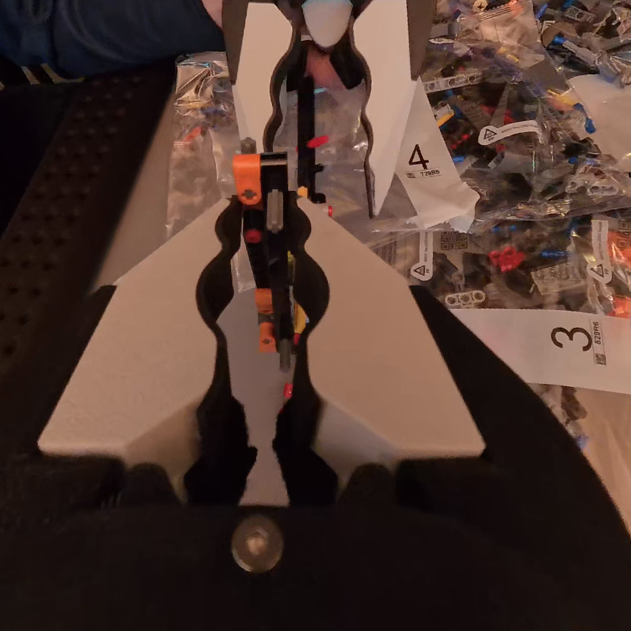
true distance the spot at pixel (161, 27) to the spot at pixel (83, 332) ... 349 millimetres
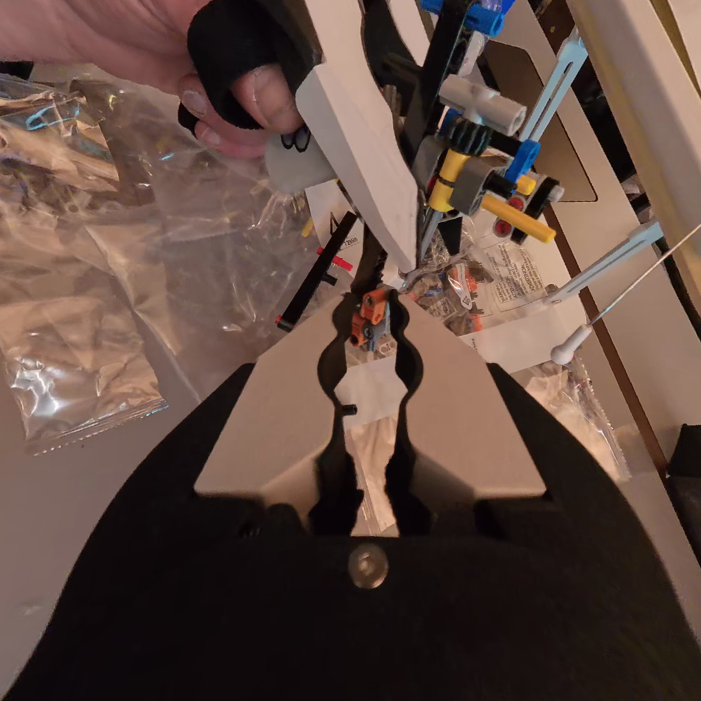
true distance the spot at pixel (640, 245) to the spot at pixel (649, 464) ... 230 millimetres
